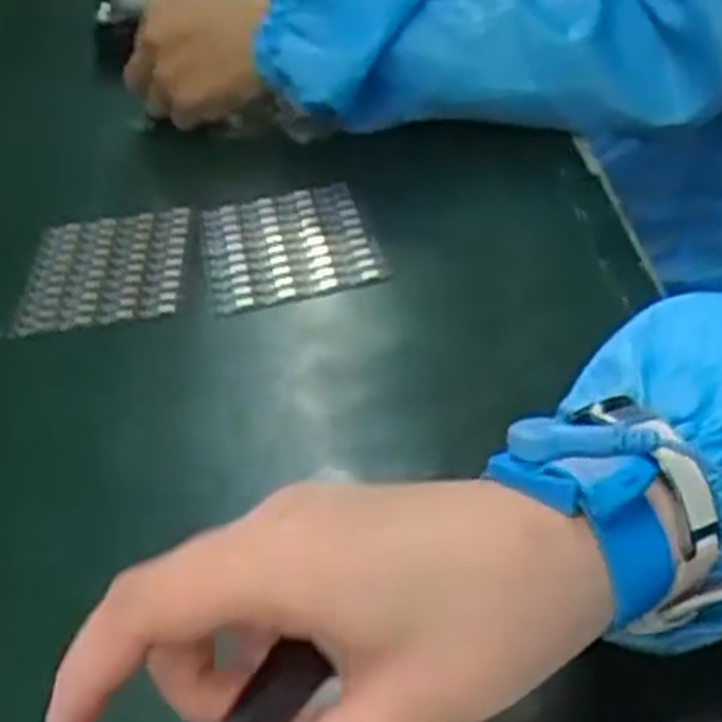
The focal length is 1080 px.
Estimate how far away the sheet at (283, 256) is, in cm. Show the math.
Endpoints: (204, 272), (374, 236)
Actual size ≈ 8.6 cm
Size in the image = √((374 − 204)² + (272 − 236)²) = 174 px
Distance = focal length × actual size ÷ size in the image = 1080 × 8.6 ÷ 174 = 53.4 cm
